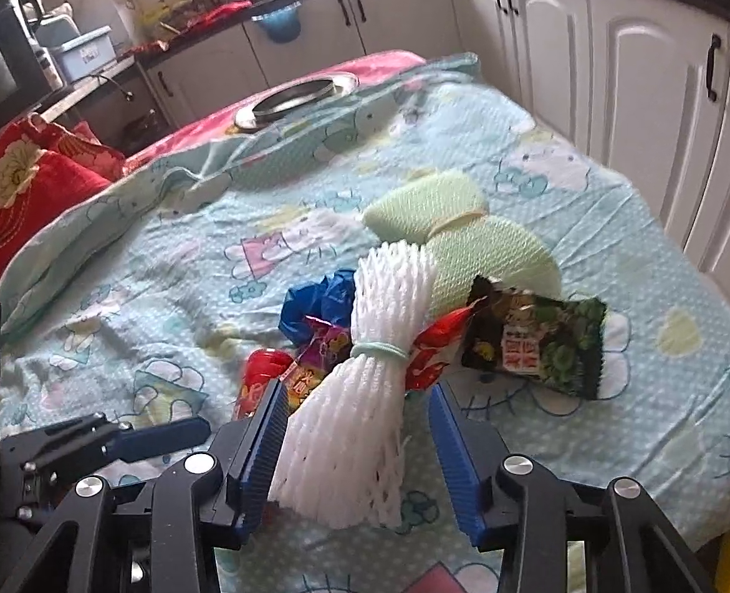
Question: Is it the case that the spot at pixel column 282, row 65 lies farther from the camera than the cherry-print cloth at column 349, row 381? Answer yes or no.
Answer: I can't answer that: there isn't a cherry-print cloth in the photo.

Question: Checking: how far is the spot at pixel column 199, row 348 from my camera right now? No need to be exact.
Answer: 26 cm.

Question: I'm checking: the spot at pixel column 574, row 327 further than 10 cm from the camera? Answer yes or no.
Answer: Yes.

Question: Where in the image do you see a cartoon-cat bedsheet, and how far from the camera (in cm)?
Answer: column 580, row 212, 24 cm

